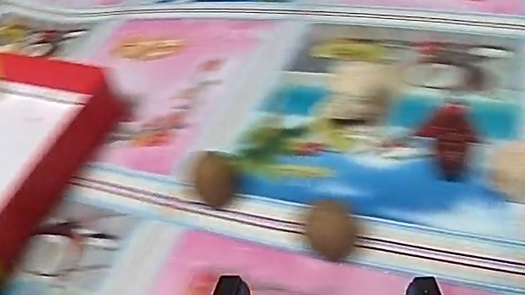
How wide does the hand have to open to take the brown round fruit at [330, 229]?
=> 1.9 centimeters
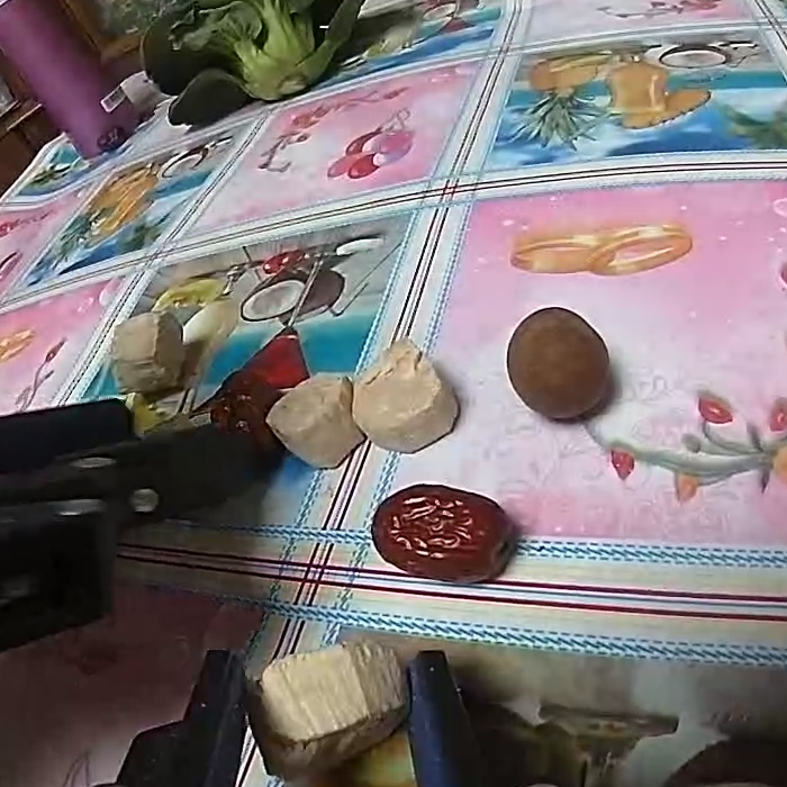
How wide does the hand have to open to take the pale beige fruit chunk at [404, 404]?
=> 2.2 centimeters
